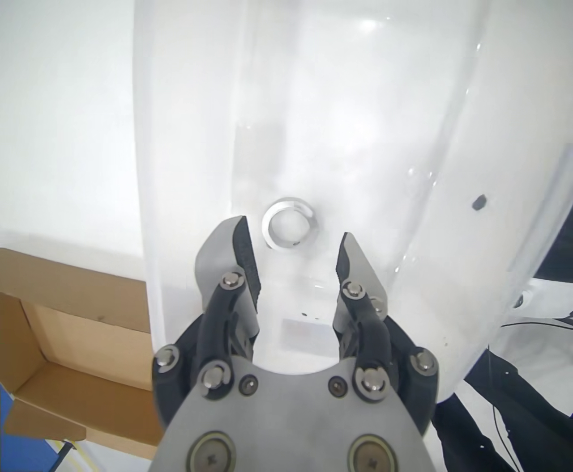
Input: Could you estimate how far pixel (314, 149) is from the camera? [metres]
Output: 0.174
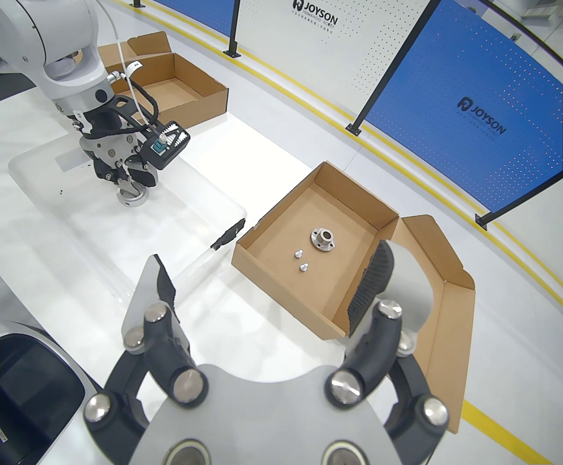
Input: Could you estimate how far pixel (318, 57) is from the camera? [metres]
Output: 1.600
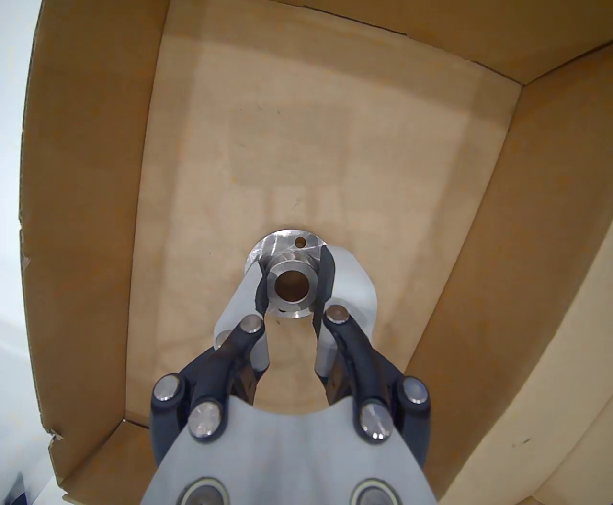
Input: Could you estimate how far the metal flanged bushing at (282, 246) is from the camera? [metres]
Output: 0.127
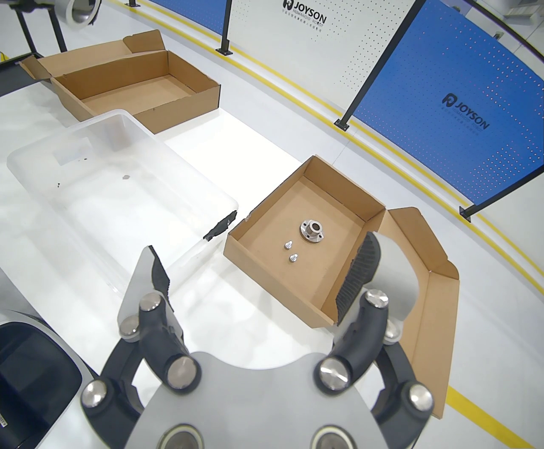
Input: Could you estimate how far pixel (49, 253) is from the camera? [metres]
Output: 0.300
